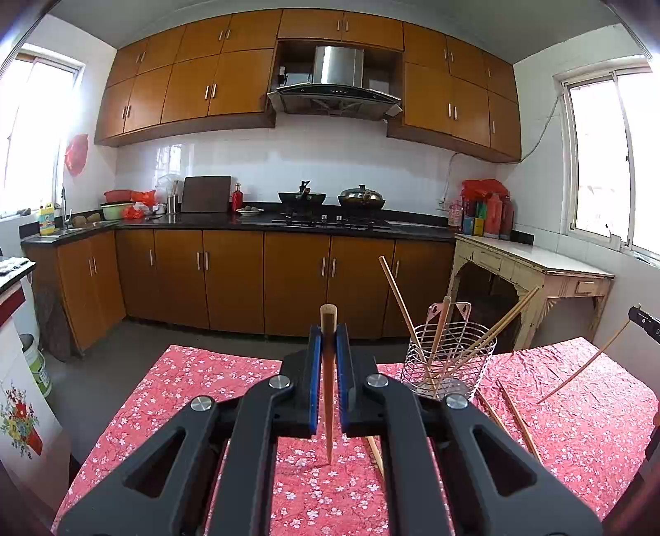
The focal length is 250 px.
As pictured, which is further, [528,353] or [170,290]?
[170,290]

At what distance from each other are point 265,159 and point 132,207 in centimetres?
111.2

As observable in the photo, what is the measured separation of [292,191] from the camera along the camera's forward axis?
1.800 meters

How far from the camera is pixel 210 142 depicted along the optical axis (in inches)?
65.15

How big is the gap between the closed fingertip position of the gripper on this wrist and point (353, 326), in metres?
1.444

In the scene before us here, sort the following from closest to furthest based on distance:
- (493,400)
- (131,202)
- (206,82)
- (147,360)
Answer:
(493,400), (147,360), (206,82), (131,202)

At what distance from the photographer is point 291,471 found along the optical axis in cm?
22.5

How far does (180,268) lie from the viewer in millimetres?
1347

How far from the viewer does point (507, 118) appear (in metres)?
1.377

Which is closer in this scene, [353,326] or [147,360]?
[147,360]

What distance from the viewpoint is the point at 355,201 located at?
4.953 feet

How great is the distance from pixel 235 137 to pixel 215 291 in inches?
45.68

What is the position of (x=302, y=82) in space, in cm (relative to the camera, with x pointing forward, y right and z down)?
(156.6, -20.7, -142.5)

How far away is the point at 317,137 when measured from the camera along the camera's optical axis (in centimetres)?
170.7

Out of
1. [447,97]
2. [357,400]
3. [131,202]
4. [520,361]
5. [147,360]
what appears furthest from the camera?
[131,202]

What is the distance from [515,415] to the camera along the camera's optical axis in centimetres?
28.8

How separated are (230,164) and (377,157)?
1112 mm

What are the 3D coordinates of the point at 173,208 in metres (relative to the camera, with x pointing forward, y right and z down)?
(1.679, -1.212, -0.468)

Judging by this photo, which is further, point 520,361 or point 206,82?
point 206,82

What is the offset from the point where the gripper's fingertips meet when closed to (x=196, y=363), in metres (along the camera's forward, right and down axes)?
(0.256, -0.237, 0.135)

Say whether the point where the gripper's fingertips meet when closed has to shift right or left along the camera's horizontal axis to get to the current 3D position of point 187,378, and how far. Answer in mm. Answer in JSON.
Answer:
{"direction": "left", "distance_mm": 234}

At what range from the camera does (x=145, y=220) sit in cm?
137.2

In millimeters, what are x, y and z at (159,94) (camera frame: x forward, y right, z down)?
(1186, -1217, -1239)

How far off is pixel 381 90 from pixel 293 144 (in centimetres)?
83.4

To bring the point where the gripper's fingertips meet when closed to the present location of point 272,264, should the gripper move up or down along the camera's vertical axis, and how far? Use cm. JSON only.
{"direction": "up", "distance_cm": 5.5}

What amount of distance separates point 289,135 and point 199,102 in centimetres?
72.3

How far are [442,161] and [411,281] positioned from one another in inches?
43.01
